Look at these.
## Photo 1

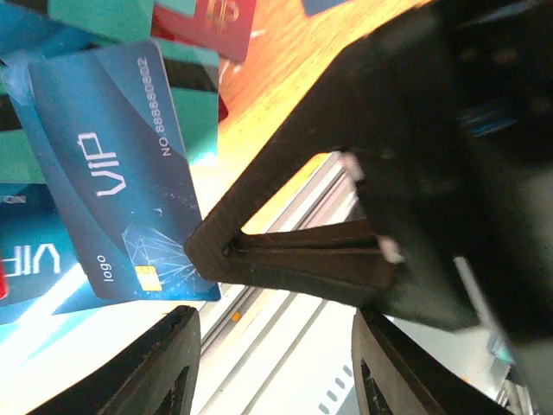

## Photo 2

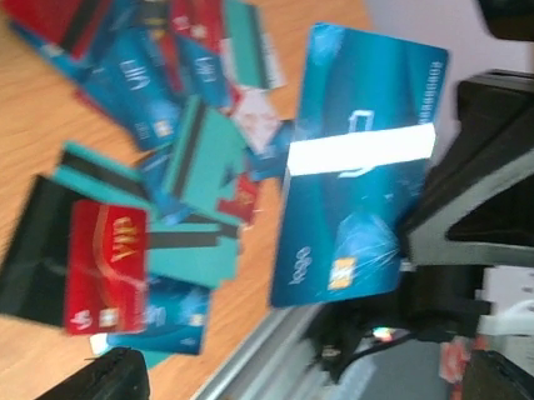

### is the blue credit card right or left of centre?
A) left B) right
B

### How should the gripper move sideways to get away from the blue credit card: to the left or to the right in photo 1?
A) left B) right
B

